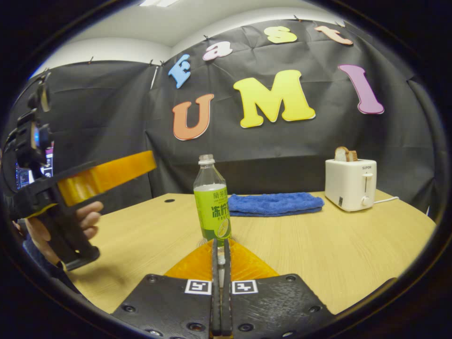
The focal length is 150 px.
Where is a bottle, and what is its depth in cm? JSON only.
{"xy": [212, 219], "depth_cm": 22.1}
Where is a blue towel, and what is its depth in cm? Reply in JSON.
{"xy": [283, 204], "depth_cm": 43.2}
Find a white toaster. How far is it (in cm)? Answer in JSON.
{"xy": [350, 174], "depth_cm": 28.9}
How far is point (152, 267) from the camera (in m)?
0.198
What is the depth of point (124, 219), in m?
0.456
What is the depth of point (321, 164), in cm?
50.6
